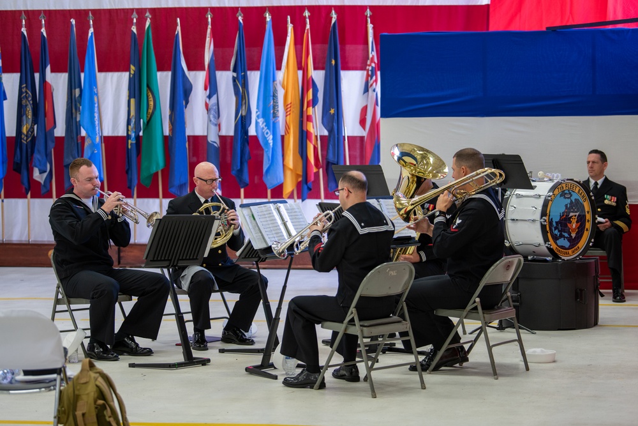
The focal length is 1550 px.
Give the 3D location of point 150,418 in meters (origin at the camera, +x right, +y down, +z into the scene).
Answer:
(-0.99, 1.21, 9.09)

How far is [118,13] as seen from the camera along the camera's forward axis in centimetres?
2359

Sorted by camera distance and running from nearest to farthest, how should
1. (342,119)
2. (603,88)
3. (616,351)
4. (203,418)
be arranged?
(203,418) < (616,351) < (603,88) < (342,119)

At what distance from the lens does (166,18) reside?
2347 centimetres

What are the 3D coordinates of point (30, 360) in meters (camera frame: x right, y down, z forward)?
(-1.42, 0.73, 7.62)

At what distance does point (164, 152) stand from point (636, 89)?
7444 millimetres

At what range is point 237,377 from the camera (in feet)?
36.4

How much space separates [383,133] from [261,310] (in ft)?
10.6

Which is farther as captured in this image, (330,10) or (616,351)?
(330,10)

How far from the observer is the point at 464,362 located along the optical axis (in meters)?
11.8

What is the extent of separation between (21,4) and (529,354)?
1409 centimetres

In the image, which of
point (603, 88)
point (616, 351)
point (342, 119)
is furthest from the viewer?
point (342, 119)

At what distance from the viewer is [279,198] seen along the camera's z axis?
938 inches

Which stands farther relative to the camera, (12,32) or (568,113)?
(12,32)

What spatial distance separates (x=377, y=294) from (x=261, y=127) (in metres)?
12.4

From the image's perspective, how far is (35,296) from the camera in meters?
18.3

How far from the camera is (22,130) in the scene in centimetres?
2291

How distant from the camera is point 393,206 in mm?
11891

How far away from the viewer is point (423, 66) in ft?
61.2

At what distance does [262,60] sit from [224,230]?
9042mm

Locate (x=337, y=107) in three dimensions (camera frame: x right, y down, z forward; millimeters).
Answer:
(271, -1514, 22234)

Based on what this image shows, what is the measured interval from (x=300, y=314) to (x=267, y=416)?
126 centimetres

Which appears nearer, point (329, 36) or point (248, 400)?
point (248, 400)
